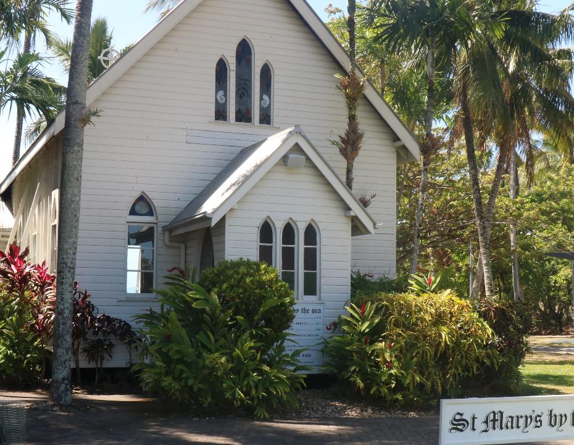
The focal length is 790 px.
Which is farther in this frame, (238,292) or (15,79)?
(15,79)

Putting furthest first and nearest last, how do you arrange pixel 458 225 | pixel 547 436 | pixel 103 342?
pixel 458 225
pixel 103 342
pixel 547 436

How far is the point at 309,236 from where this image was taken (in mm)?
15268

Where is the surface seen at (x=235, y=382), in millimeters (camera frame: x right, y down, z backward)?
(-827, 2563, -12545)

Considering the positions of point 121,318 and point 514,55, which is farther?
point 514,55

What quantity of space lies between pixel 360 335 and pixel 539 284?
28374 millimetres

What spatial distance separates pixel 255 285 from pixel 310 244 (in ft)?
8.10

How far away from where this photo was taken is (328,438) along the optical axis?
11.2 metres

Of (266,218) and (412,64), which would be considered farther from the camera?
(412,64)

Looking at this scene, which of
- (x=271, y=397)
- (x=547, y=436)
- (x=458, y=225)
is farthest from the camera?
(x=458, y=225)

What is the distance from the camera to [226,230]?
567 inches

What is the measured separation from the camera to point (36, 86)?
83.5ft

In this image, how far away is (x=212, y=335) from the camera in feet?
41.9

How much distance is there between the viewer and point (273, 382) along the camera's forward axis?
1281 centimetres

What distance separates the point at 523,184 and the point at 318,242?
42322mm

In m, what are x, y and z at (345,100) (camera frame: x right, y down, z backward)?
(1.35, -2.81, -18.21)

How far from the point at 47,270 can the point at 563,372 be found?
503 inches

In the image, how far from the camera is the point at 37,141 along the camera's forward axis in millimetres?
17444

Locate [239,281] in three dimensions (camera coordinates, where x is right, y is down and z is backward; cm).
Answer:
(-79, 98, -1312)

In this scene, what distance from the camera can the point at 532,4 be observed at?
77.7 ft

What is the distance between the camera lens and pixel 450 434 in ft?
28.7

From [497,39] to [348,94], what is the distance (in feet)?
23.4

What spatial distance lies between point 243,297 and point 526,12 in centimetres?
1417
